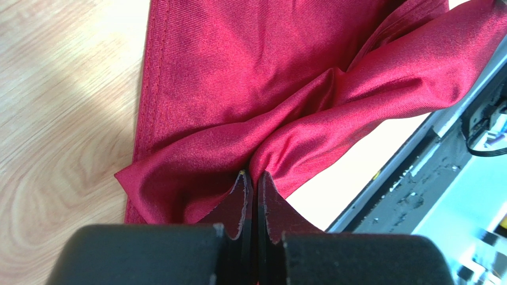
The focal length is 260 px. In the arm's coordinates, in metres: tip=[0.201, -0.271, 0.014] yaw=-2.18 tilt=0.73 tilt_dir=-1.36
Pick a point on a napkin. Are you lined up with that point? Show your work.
Napkin: at (238, 77)
Spot straight below the gripper: (247, 171)
Offset right in the picture ≈ -0.006 m
Offset up in the picture ≈ 0.056 m
Picture right, in the arm's axes = (cos(yaw), sin(yaw)) = (cos(-2.18), sin(-2.18)) = (-0.572, -0.820)
Picture up, in the arm's axes = (-sin(yaw), cos(yaw)) = (0.820, -0.572)
Move = offset right × picture right + offset up × picture up = -0.006 × (-0.572, -0.820) + 0.056 × (0.820, -0.572) = (0.049, -0.027) m
Target = tip + move = (0.201, -0.271) + (0.049, -0.027) = (0.250, -0.298) m
Distance to move = √(0.049² + (-0.027)²) = 0.056 m
Lined up (within 0.02 m)? 0.056 ≥ 0.02, so no
